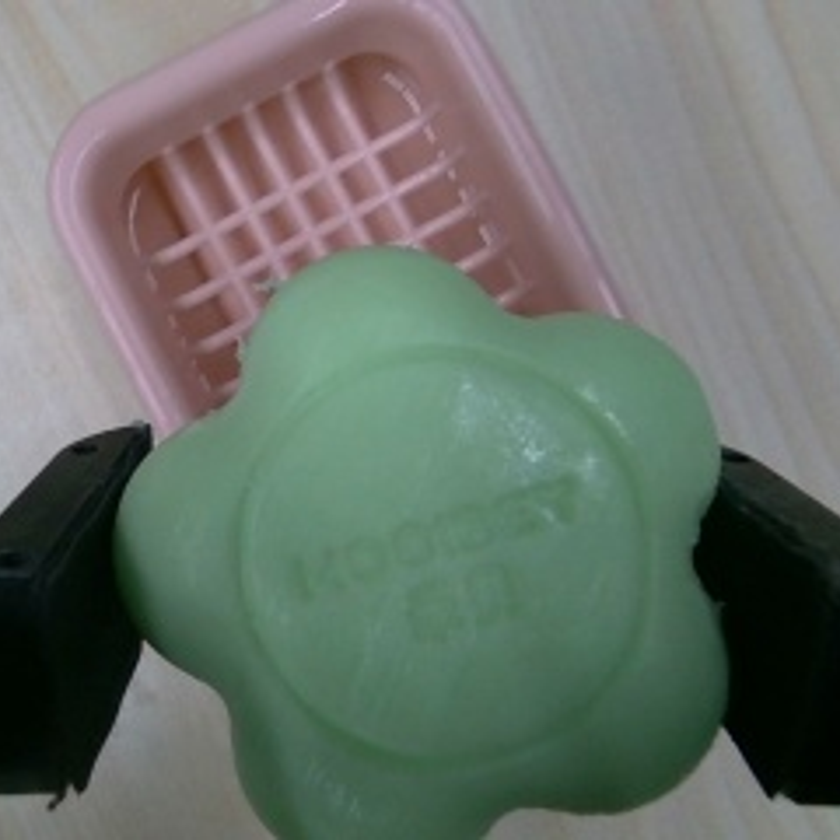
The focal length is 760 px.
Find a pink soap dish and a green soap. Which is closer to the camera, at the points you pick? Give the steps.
Pink soap dish: at (330, 134), depth ≈ 14.7 cm
Green soap: at (407, 533), depth ≈ 6.7 cm
Comparison: 6.7 < 14.7
Answer: green soap
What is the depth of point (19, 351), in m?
0.165
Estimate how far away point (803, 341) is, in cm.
16.8
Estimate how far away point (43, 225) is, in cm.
16.4
